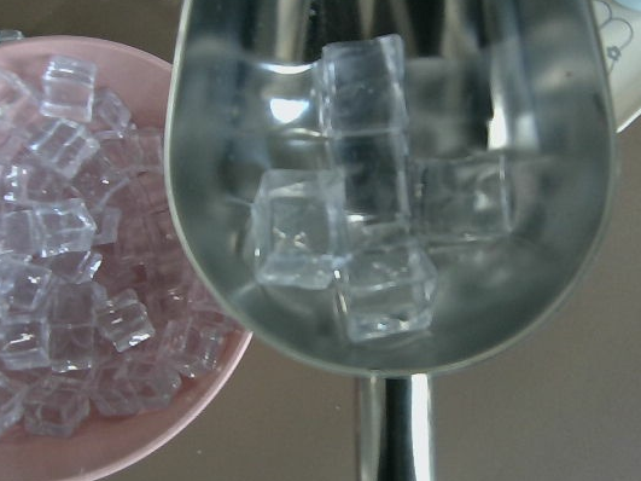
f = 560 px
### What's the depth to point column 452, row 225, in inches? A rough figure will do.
It's roughly 5 inches from the lens.

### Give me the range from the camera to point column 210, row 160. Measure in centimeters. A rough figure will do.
Somewhere near 13 centimeters.

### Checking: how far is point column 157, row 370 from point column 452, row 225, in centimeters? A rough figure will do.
Estimated: 20 centimeters.

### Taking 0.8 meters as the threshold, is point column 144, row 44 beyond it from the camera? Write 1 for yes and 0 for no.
0

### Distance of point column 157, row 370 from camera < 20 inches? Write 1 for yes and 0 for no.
1

